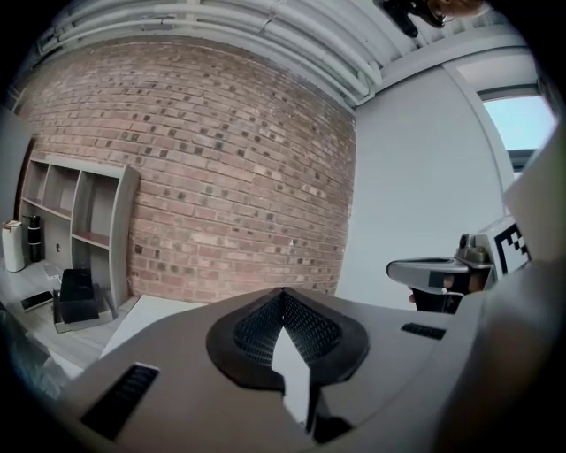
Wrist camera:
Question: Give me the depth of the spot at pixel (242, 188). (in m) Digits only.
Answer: 0.638

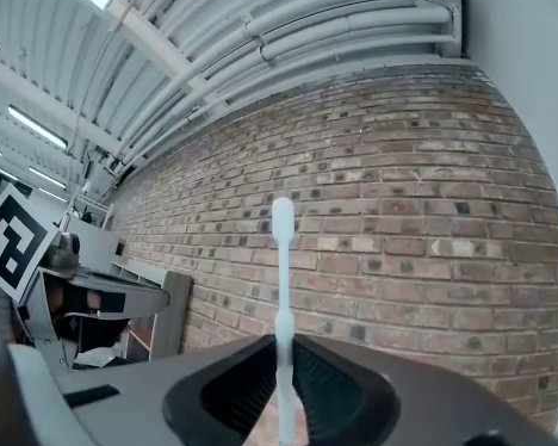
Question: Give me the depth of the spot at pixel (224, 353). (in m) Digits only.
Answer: 0.072

